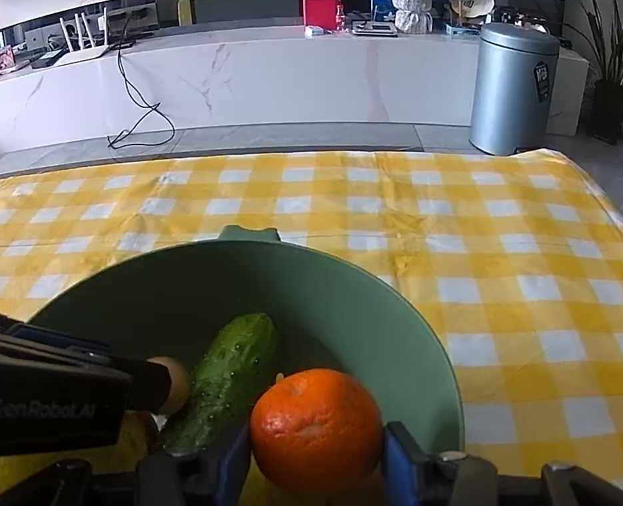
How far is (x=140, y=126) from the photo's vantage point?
1659 mm

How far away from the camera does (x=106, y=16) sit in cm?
163.4

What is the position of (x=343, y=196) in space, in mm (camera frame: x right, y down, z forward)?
(28, -50, 438)

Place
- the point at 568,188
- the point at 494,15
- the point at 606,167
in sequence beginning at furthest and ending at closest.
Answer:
the point at 494,15 > the point at 606,167 > the point at 568,188

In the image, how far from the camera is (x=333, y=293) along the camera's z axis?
0.235 m

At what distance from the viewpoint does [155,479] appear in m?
0.080

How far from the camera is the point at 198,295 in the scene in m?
0.249

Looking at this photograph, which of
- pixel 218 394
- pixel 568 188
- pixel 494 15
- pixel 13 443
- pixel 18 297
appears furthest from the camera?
pixel 494 15

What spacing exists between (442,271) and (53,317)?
0.255 meters

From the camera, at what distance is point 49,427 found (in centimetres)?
9.4

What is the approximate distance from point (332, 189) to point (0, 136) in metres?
1.782

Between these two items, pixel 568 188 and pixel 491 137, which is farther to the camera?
pixel 491 137

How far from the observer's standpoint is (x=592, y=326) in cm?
29.6

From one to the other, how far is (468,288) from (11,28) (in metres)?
2.145

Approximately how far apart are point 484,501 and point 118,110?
1.795 m

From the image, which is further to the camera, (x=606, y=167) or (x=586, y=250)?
(x=606, y=167)

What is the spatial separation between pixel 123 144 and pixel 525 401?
1634 mm

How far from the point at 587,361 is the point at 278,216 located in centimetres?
26.2

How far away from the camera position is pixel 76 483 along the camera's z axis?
74mm

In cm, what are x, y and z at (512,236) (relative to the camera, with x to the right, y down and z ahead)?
(16.2, -1.7, 38.4)

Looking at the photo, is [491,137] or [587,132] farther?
[587,132]

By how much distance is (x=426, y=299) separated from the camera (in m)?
0.324

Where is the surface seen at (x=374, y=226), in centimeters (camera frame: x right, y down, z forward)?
(5.0, -2.1, 39.7)
